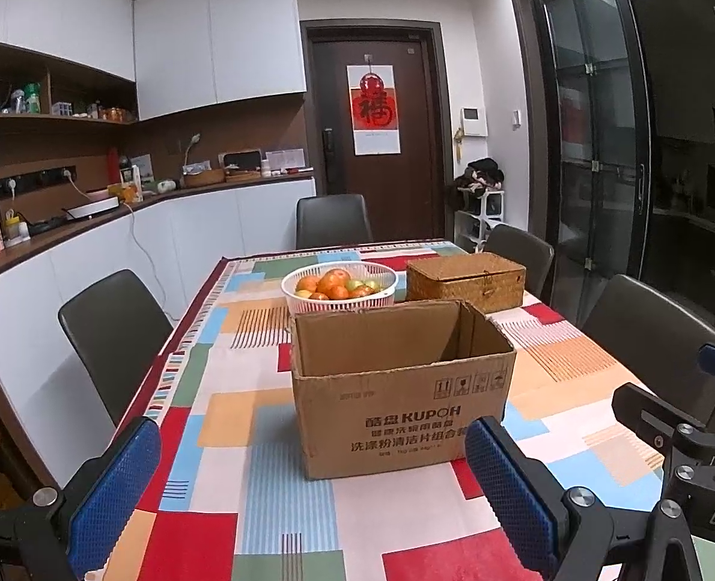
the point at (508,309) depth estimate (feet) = 3
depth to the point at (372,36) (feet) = 7
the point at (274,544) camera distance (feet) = 1
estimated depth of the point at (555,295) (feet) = 7
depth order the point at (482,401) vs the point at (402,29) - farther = point at (402,29)
